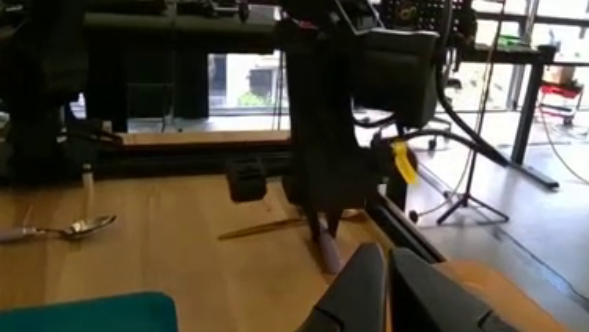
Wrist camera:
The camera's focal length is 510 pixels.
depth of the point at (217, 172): 70 cm
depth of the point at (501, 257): 220 cm
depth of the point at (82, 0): 57 cm
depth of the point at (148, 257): 50 cm
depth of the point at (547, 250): 226 cm
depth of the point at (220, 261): 50 cm
